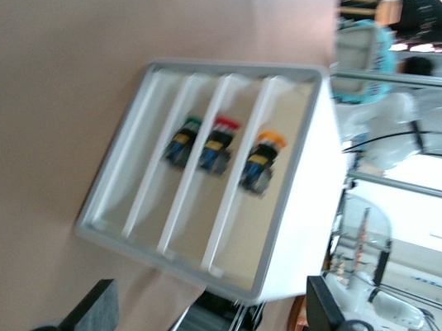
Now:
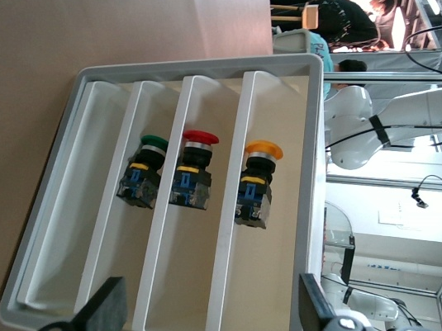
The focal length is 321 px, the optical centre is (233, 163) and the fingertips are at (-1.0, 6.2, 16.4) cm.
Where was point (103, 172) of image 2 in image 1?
[154, 140]
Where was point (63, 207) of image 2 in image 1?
[124, 162]
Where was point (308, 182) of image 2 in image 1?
[292, 167]
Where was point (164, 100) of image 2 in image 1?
[209, 89]
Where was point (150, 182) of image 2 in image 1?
[187, 152]
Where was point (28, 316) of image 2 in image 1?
[92, 233]
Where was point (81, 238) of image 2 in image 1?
[134, 186]
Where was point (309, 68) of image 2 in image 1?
[314, 79]
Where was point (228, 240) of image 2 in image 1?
[229, 201]
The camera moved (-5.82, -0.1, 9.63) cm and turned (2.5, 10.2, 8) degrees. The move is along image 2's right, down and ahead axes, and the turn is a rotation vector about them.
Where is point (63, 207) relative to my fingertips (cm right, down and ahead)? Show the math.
In image 1: (124, 162)
Lens distortion: small
Corrected for the turn = (124, 162) rotated by (-2.5, -10.2, -8) degrees = (57, 197)
Shift in y = 197 − 207 = -10 px
Pixels from centre = 197 − 163 = 34 px
Depth = (focal length × move down − pixels from centre × move ahead) / shift = (321 × (-0.1) − 34 × 9.63) / (-10) = (-32.1 − 327.42) / (-10) = -359.52 / (-10) = 36.0 cm
Right of the camera ≈ -19.4 cm
Down from the camera ≈ 5.0 cm
From the fingertips = (right, down, depth) − fingertips = (-19.4, 5.0, 36.0) − (-1.0, 6.2, 16.4) = (-18.4, -1.2, 19.6) cm
If I closed now, would that point be between the fingertips? no
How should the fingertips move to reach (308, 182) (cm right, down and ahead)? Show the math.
In image 1: (292, 167)
Lens distortion: small
Corrected for the turn = (292, 167) rotated by (-2.5, -10.2, -8) degrees = (235, 177)
Shift in x = 235 − 308 = -73 px
Pixels from centre = 235 − 233 = 2 px
Depth = (focal length × move right − pixels from centre × move ahead) / shift = (321 × (-5.82) − 2 × 9.63) / (-73) = (-1868.22 − 19.26) / (-73) = -1887.48 / (-73) = 25.9 cm
Right of the camera = (x − centre x) × depth / focal length = (308 − 233) × 25.9 / 321 = 6.1 cm
Down from the camera = (y − centre y) × depth / focal length = (182 − 163) × 25.9 / 321 = 1.5 cm
From the fingertips = (right, down, depth) − fingertips = (6.1, 1.5, 25.9) − (-1.0, 6.2, 16.4) = (7.1, -4.7, 9.5) cm
If I closed now, would that point be between the fingertips? no
